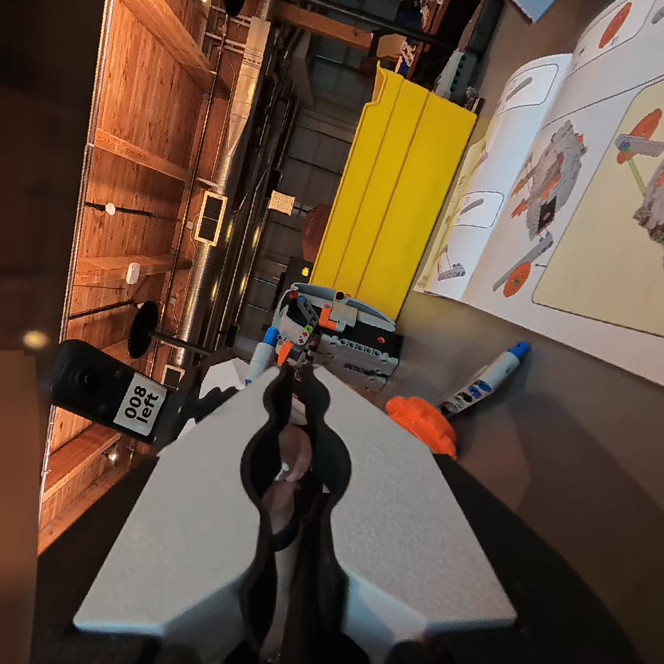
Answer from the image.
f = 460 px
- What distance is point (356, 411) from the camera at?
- 107 mm
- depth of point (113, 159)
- 5181 mm
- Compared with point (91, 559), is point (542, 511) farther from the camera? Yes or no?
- Yes
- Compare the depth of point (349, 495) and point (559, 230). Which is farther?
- Point (559, 230)
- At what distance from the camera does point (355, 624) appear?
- 65 mm
